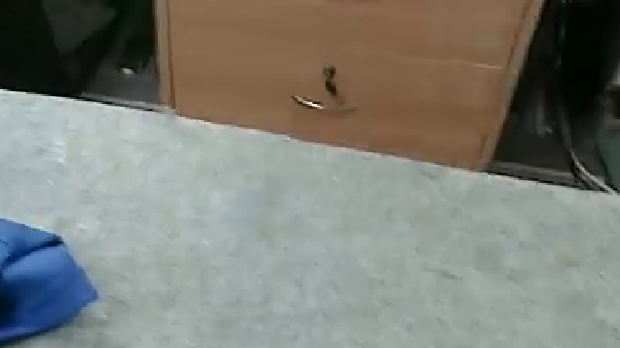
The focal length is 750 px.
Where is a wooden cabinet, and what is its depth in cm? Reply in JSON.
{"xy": [356, 22], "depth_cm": 111.2}
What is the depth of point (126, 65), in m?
1.638
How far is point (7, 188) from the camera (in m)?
0.378
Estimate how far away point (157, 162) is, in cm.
39.3
